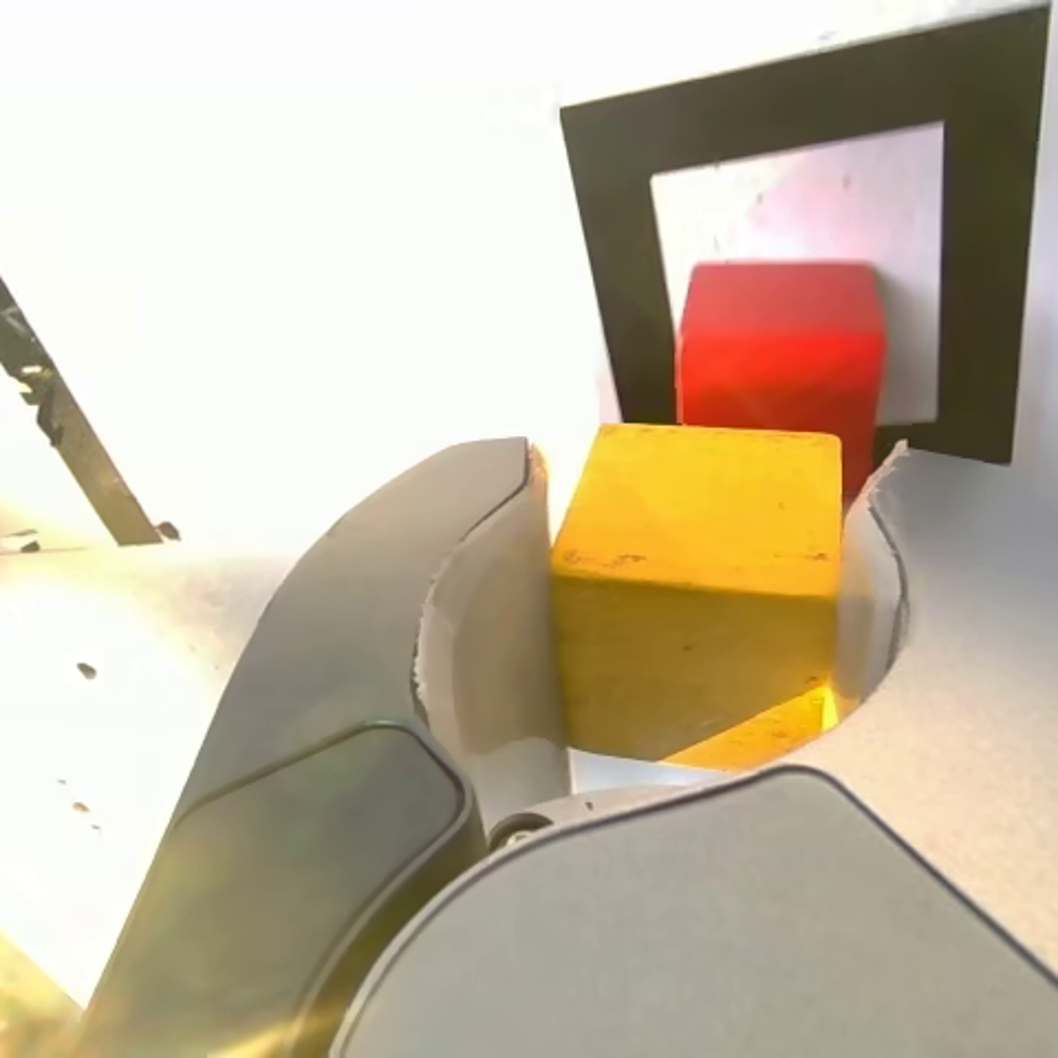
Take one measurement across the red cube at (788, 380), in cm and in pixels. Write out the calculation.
Real size ≈ 3.8 cm
Edges: (677, 380), (882, 380)
Apparent size = 882 − 677 = 205 px
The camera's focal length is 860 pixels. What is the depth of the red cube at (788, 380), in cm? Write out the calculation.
Depth = focal length × real size / apparent size = 860 × 3.8 / 205 = 15.9 cm
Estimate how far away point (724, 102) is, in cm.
18.1
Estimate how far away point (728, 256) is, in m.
0.20
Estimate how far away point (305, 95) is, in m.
0.20
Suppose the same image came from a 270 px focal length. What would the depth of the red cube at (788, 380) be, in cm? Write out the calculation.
Depth = focal length × real size / apparent size = 270 × 3.8 / 205 = 5.0 cm
